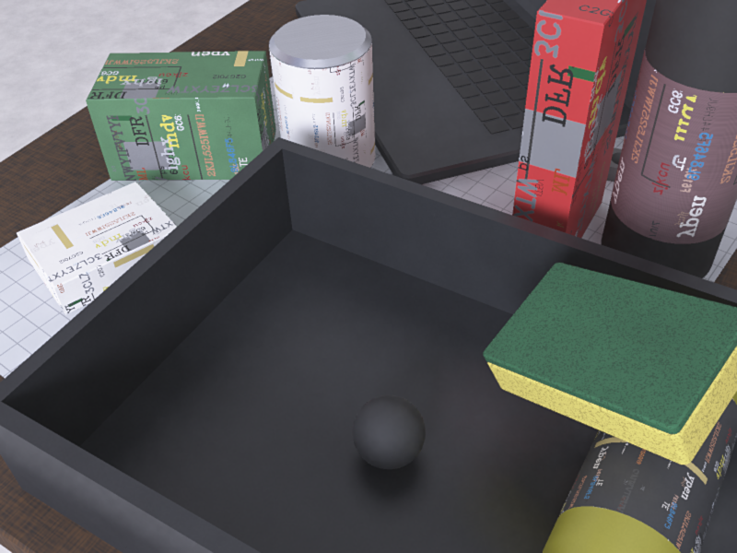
Please tell me the depth of the sponge at column 622, row 358 as seen from the camera. Tell me briefly. -> 36.9 centimeters, roughly.
Check: the box at column 181, row 113 nearer than 130 centimeters to camera? -> Yes
When you look at this photo, can you tell me which of the two, the point at column 142, row 40 or the point at column 668, row 213, is positioned farther away from the camera that took it? Answer in a sentence. -> The point at column 142, row 40 is the farther one.
What is the distance between the camera and the point at column 631, row 372? Tell me briefly. -> 36.1 centimeters or so.
